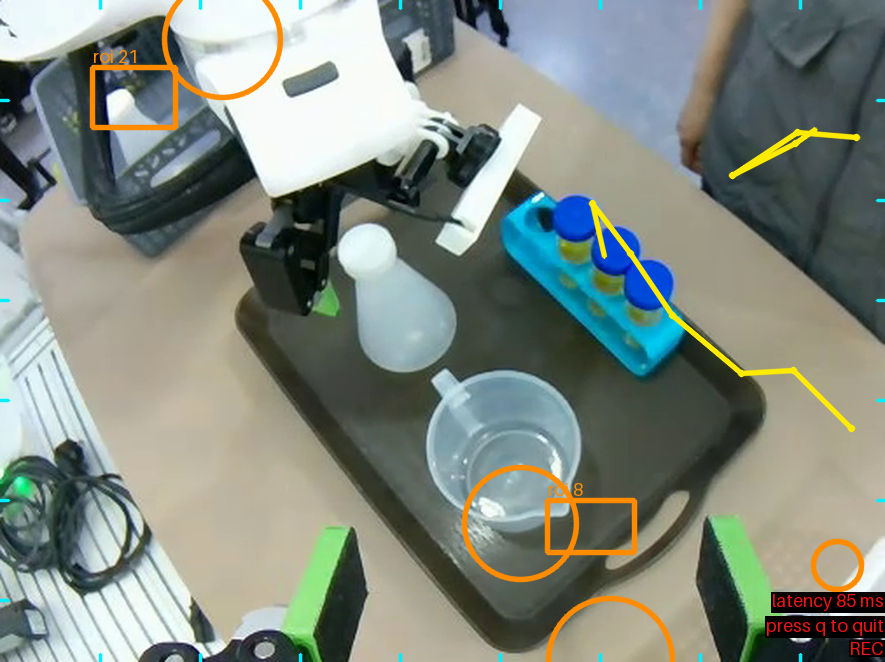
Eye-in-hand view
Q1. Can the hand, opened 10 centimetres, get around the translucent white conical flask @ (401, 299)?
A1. Yes

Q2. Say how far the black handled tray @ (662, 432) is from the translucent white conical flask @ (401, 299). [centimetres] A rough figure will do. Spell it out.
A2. Twenty-three centimetres

